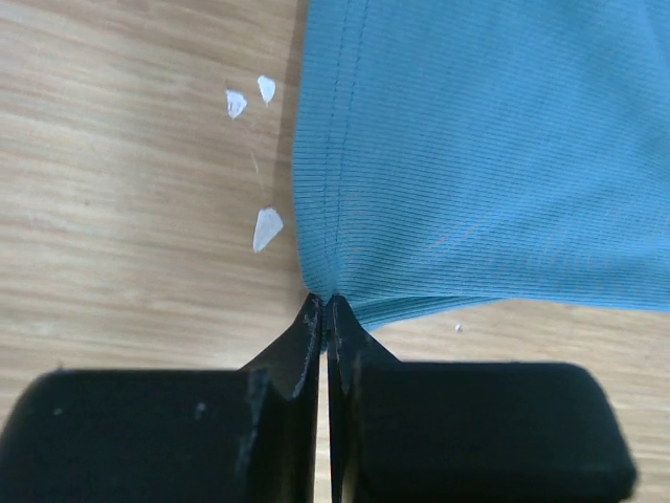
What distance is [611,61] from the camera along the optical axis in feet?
0.446

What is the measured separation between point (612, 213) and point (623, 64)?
0.178 ft

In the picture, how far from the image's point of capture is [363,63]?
0.124 metres

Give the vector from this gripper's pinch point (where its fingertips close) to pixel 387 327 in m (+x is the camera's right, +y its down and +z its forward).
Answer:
(0.024, 0.012, 0.018)

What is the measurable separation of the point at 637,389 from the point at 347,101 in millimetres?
210

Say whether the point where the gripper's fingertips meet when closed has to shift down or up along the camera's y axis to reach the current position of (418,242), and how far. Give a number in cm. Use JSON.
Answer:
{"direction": "up", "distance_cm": 2.2}

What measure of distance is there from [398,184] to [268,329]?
7.3 centimetres

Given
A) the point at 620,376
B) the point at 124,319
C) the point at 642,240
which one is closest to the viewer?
the point at 124,319

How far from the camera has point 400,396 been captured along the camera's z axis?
0.033 m

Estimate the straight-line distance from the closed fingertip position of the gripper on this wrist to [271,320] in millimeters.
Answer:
23

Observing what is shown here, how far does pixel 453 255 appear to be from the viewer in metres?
0.154

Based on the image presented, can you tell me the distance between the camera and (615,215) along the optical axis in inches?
6.29

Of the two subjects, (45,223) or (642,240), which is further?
(642,240)

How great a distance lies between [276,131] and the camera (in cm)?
12.9

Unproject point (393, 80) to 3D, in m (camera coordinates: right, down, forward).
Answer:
(0.018, -0.054, 0.127)

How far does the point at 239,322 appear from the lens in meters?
0.155

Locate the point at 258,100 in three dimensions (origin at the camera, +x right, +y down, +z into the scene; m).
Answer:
(-0.024, -0.046, 0.124)

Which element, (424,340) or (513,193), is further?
(424,340)

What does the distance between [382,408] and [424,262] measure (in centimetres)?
12.2

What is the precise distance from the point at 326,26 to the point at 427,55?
0.106ft

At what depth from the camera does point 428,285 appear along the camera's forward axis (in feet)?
0.514

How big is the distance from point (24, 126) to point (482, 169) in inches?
5.62

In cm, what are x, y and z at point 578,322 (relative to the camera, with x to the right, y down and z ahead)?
(10.9, 3.1, 18.4)

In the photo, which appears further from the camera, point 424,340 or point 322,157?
point 424,340

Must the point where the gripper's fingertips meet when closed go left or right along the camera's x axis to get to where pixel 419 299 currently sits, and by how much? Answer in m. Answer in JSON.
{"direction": "right", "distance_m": 0.036}

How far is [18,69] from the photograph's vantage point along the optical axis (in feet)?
0.363

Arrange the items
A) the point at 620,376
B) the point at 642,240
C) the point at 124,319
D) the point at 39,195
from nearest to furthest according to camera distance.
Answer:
the point at 39,195
the point at 124,319
the point at 642,240
the point at 620,376
